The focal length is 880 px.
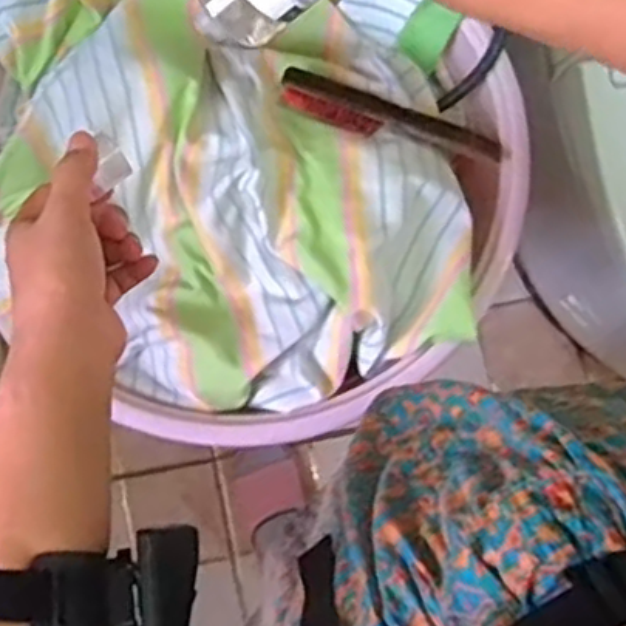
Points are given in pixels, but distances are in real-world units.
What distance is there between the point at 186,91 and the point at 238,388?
27.0 centimetres

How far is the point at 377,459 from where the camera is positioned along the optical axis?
0.51 meters

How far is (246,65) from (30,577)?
560 millimetres

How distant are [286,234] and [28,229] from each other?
344 millimetres

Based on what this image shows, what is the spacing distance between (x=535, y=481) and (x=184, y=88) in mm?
522

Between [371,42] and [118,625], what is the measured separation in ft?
2.10

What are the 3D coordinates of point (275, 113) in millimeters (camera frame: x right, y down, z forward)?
(-36, -186, 813)

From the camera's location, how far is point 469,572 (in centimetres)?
37.1

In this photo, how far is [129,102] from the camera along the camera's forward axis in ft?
2.50

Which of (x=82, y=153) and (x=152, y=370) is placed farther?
(x=152, y=370)

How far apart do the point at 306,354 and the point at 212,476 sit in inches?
25.14

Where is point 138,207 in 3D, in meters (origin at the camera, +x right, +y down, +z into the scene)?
(-0.159, -0.096, 0.784)

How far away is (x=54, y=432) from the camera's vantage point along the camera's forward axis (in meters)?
0.40

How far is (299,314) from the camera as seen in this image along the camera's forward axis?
0.75 meters

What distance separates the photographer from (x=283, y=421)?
31.60 inches

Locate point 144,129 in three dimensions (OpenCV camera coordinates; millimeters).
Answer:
(-150, -164, 764)

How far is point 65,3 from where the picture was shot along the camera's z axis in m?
0.80

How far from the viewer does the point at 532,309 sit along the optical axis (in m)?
1.46

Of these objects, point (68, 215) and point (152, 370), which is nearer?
point (68, 215)

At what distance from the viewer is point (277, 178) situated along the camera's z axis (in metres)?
0.78
